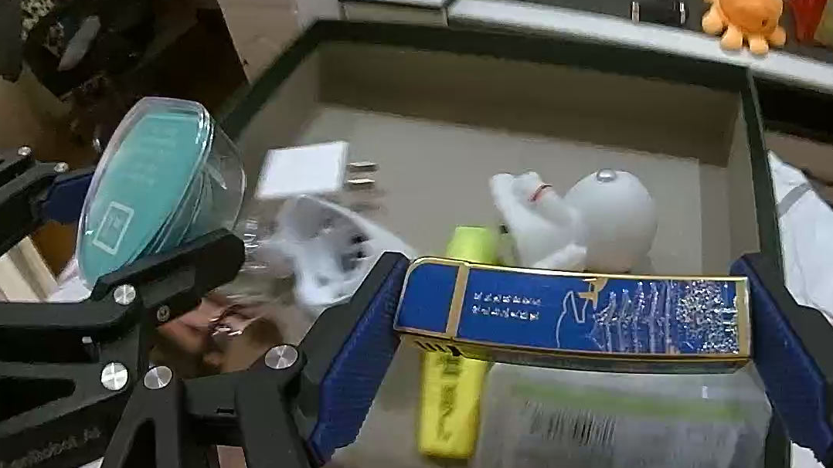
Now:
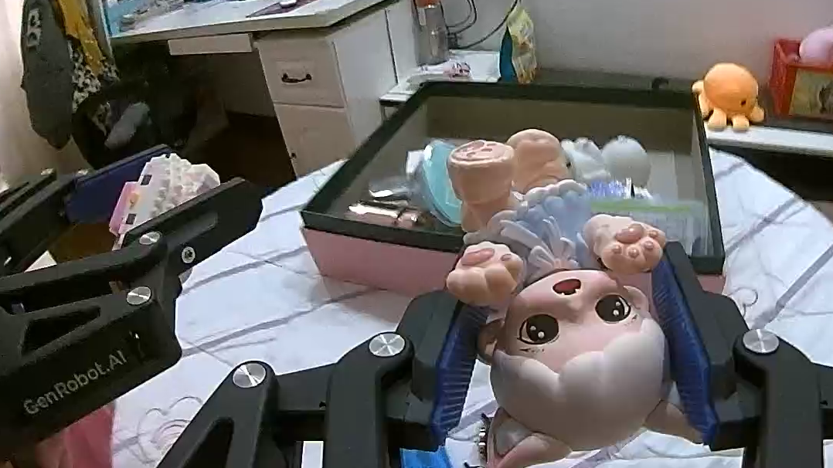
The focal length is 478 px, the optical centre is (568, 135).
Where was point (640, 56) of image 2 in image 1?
out of view
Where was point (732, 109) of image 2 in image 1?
[749, 28]
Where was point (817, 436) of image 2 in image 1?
on the gripper
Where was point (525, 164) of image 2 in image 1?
moved
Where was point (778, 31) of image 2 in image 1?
out of view
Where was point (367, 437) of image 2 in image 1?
on the gripper
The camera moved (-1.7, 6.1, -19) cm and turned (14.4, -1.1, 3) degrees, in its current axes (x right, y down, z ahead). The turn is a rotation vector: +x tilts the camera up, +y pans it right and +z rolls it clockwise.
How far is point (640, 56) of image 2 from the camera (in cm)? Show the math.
Same point in image 1: out of view, so can't triangulate
Estimated depth ≈ 145.2 cm
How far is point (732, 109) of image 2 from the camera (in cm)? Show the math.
Same point in image 1: (749, 28)
Lens distortion: too large to triangulate
Estimated depth ≈ 115.0 cm
